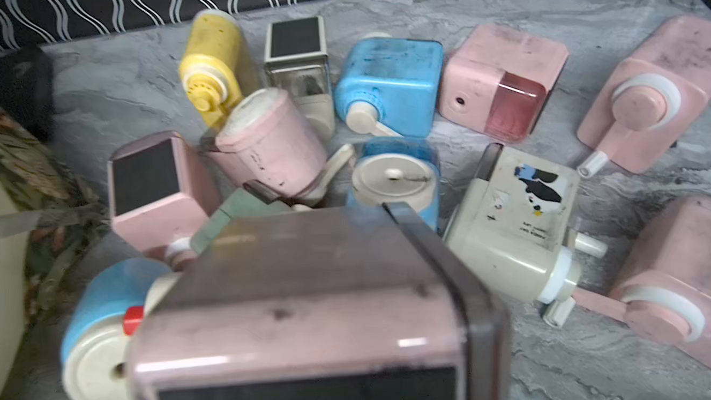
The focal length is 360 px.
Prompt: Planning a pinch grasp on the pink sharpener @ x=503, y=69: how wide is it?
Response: Something like 7.8 cm.

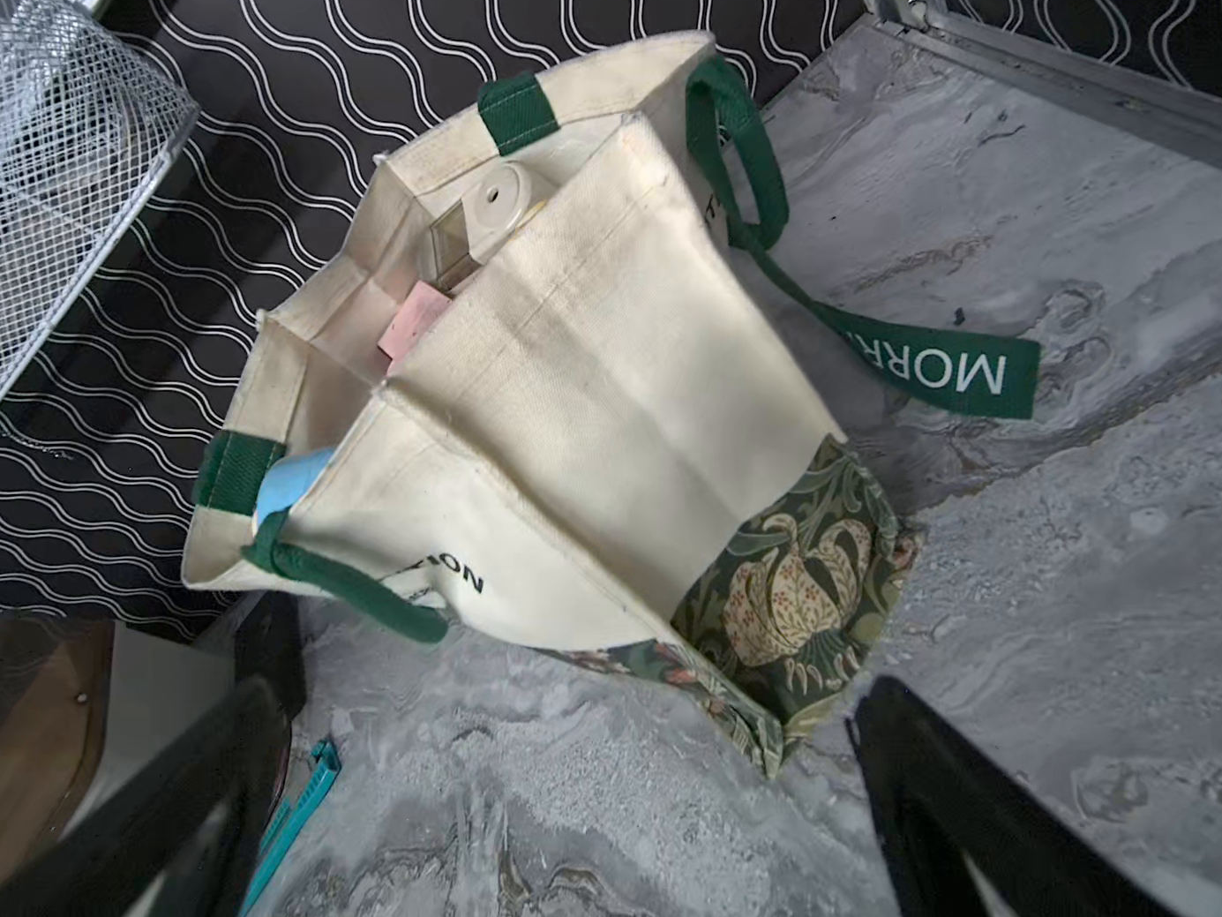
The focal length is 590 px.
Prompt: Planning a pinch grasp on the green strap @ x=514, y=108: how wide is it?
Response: Something like 3.7 cm.

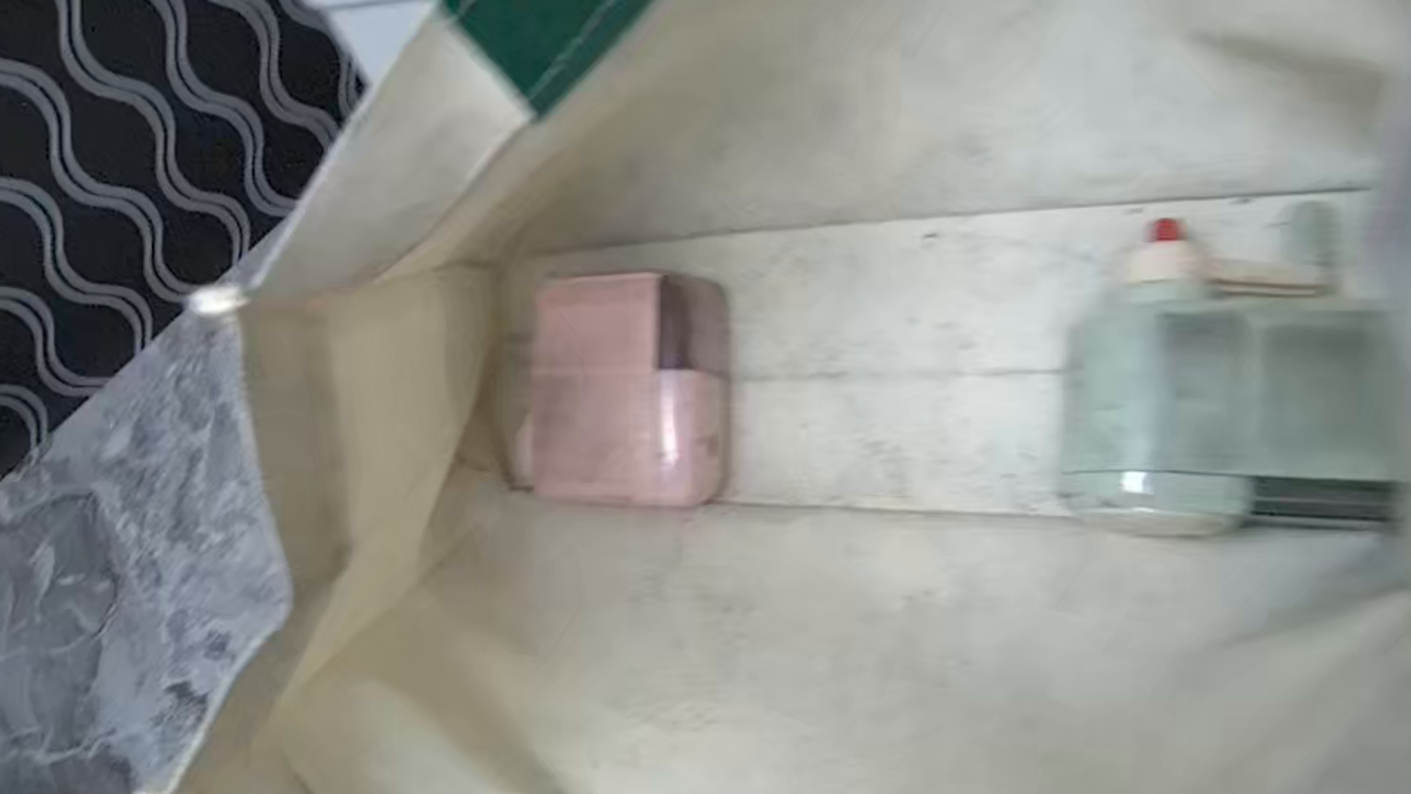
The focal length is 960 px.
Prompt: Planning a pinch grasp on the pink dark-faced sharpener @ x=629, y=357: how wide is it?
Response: Something like 7.3 cm.

